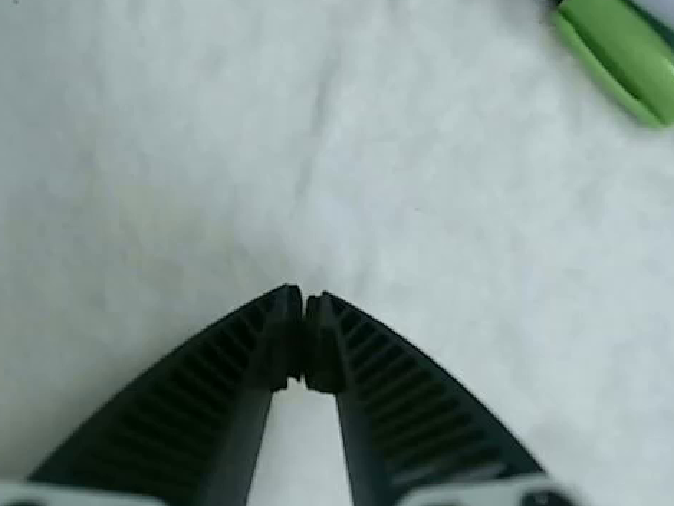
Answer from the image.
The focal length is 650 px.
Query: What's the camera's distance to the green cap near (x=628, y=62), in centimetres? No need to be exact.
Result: 14 centimetres
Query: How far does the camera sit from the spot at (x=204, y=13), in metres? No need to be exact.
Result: 0.15 metres
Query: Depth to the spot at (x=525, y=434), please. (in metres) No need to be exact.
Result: 0.14 metres
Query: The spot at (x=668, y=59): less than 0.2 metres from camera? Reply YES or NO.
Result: YES
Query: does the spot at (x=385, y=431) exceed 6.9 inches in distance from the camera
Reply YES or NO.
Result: NO
